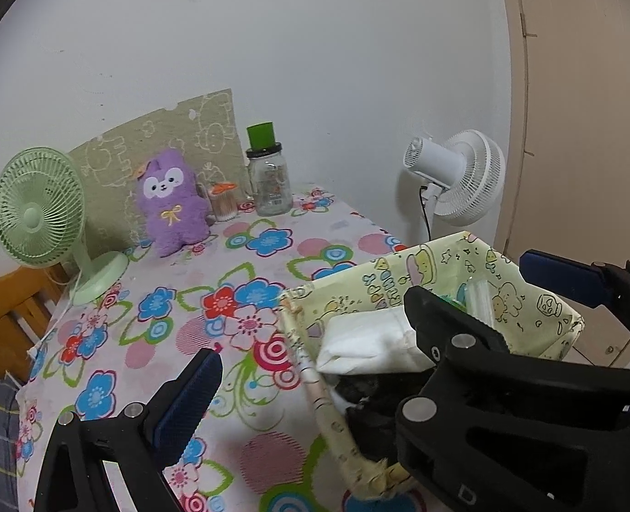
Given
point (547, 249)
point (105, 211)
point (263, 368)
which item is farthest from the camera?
point (547, 249)

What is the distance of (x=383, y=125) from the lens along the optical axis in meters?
0.732

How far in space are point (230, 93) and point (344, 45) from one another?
315 mm

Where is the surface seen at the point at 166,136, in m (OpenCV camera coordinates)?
(-0.338, -0.271, 0.532)

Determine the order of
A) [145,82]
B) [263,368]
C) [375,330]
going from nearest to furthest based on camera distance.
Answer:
[375,330] → [263,368] → [145,82]

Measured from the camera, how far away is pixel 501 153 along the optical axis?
0.595 metres

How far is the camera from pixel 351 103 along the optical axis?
66.7 centimetres

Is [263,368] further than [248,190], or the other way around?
[248,190]

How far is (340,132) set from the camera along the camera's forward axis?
2.292 feet

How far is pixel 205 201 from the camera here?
1.810 ft

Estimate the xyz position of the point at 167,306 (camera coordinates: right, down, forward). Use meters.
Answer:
(-0.224, 0.073, 0.381)

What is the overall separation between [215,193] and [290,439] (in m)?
0.469

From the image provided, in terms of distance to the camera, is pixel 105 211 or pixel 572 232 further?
pixel 572 232

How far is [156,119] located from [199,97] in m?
0.108

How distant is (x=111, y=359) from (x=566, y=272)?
18.82 inches

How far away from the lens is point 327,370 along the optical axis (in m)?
0.167

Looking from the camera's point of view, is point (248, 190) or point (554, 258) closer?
point (554, 258)

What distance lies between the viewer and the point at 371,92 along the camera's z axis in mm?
668

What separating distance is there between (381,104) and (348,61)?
0.161 m

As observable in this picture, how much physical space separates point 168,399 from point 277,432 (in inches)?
6.89

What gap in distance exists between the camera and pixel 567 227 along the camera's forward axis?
75.7 centimetres

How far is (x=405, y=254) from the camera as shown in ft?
0.774

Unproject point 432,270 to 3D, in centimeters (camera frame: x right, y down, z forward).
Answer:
(11.1, 1.3, 25.0)
